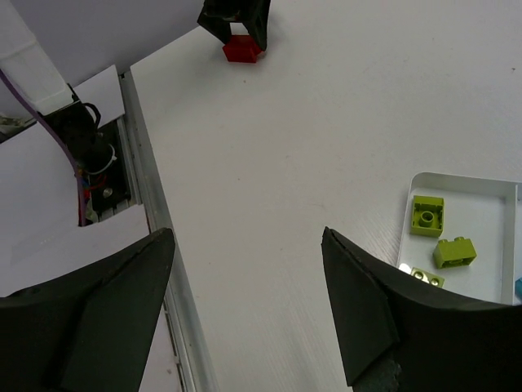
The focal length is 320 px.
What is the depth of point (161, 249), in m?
0.13
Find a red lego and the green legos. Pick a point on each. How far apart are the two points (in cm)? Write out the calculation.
Red lego: at (243, 47), depth ≈ 58.8 cm
Green legos: at (454, 249), depth ≈ 32.4 cm
Offset across the image ≈ 40.5 cm
Depth offset = 58.8 - 32.4 = 26.4 cm
Total distance = sqrt(offset across the image^2 + depth offset^2) = sqrt(40.5^2 + 26.4^2) = 48.3 cm
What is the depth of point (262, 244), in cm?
42.9
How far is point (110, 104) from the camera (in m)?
0.69
